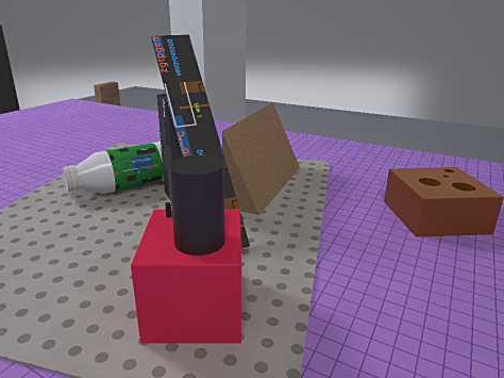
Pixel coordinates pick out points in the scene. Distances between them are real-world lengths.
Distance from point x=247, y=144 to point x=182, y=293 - 231 mm
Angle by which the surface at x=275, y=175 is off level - 64 degrees
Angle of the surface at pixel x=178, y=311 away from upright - 0 degrees
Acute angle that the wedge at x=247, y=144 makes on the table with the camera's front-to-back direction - 23 degrees
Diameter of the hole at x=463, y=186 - 21 mm
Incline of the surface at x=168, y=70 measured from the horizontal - 49 degrees
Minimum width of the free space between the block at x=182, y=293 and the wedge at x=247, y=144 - 106 mm
